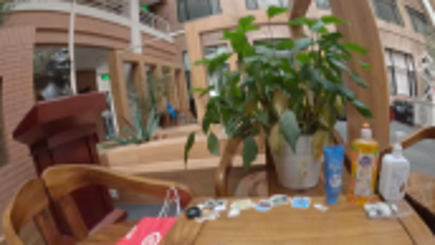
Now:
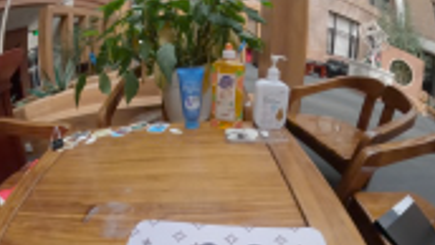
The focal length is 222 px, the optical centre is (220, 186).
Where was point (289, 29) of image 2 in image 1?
[372, 82]
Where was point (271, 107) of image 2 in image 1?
[397, 181]
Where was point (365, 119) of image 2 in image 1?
out of view
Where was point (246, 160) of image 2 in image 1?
[389, 236]
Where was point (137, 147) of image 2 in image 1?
[292, 225]
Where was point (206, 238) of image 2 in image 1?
out of view
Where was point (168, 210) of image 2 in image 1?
out of view
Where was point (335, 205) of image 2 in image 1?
out of view
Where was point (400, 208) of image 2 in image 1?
out of view
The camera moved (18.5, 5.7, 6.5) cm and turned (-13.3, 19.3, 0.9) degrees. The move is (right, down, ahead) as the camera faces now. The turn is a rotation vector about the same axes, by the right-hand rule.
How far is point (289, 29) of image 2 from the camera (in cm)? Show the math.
In image 1: (372, 82)
Lens distortion: too large to triangulate
Depth by eye ≈ 124.5 cm
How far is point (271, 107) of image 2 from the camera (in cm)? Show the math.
In image 1: (397, 181)
Lens distortion: too large to triangulate
Depth by eye ≈ 53.4 cm
